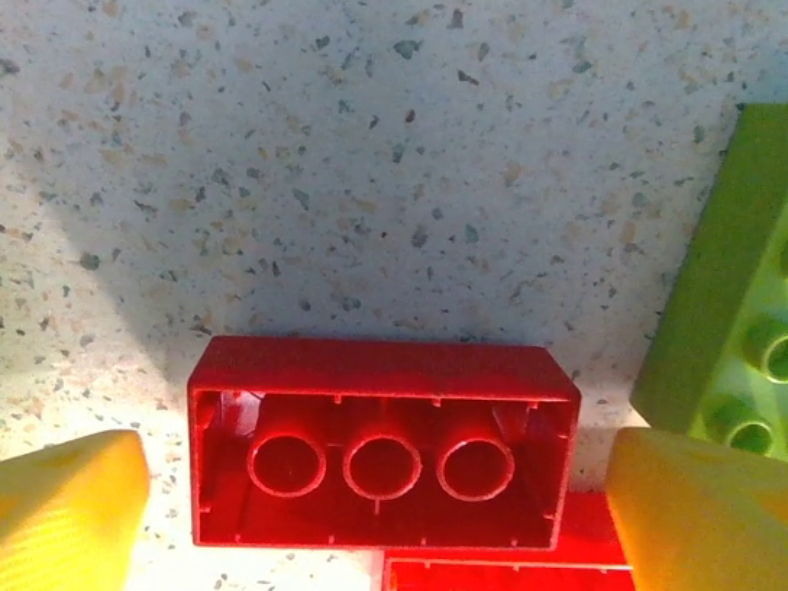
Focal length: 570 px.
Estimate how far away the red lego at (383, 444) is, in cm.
9.5
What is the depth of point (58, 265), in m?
0.11
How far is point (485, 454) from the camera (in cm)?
10.1
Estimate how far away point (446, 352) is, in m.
0.11
